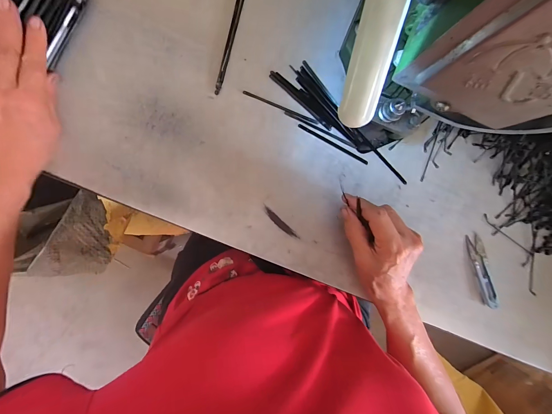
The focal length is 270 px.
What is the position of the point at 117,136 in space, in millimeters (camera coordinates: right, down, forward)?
(-188, -84, 324)

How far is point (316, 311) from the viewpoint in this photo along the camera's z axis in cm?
30.8

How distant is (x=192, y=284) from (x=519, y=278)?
465 millimetres

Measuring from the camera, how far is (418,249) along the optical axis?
0.287 meters

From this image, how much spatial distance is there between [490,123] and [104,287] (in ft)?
4.128

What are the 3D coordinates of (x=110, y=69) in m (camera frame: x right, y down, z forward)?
(-0.194, -0.161, 0.318)

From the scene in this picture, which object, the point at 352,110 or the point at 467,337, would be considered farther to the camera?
the point at 467,337

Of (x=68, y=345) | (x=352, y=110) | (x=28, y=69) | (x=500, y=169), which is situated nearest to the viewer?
(x=352, y=110)

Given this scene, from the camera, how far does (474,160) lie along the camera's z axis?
14.00 inches

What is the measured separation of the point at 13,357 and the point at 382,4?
1.547 meters

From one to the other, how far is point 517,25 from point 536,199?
0.339 meters

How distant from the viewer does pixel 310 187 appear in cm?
34.8

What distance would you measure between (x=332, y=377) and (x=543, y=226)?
0.354m

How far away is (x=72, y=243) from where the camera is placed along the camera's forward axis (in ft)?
1.345

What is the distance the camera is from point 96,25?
0.315m

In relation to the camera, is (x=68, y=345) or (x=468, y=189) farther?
(x=68, y=345)

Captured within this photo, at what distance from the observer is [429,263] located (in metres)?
0.368

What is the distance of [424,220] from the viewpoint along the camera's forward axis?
36.4 cm

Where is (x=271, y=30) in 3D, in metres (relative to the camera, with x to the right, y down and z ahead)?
(-0.006, -0.214, 0.332)

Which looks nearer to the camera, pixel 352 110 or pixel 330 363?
pixel 352 110

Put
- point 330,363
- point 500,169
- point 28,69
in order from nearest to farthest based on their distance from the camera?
point 330,363
point 28,69
point 500,169

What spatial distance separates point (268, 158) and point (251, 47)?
0.136 metres

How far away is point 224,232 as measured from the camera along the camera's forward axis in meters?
0.341
